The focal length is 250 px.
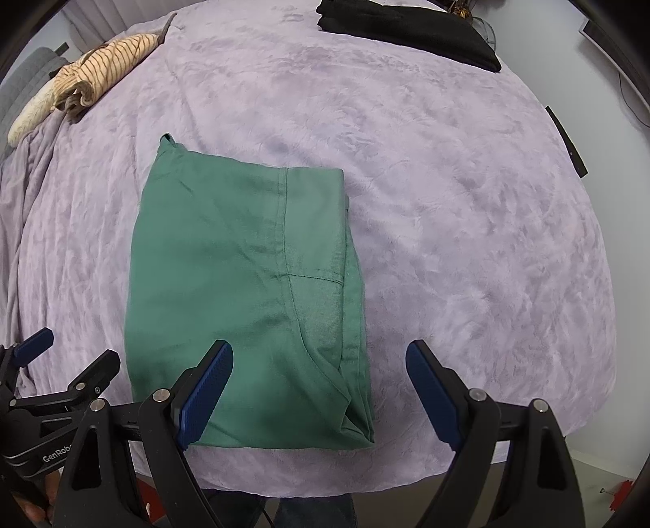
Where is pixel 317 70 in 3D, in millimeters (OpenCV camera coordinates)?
(-4, -345, 311)

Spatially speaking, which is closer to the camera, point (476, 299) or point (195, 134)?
point (476, 299)

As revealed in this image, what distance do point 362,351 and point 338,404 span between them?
2.16 inches

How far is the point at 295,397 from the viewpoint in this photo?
0.197m

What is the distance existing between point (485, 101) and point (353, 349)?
480 mm

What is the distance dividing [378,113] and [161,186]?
303 millimetres

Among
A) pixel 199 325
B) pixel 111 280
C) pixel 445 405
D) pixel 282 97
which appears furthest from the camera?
pixel 282 97

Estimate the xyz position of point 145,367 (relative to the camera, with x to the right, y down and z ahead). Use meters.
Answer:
(-0.173, 0.091, 0.193)

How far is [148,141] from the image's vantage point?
31.1 centimetres

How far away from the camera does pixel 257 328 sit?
211mm

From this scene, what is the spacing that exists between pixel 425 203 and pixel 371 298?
134 mm

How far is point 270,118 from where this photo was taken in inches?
11.87

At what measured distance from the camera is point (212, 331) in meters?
0.211

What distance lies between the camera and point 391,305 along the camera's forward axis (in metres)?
0.238

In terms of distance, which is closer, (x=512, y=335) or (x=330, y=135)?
(x=512, y=335)

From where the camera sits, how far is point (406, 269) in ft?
0.807

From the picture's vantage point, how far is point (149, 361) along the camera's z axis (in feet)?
0.639

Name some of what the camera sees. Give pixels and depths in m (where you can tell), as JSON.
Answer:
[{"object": "blanket", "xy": [466, 202], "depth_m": 0.265}, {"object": "dark flat strip", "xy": [566, 140]}, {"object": "black folded garment", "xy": [406, 29]}]
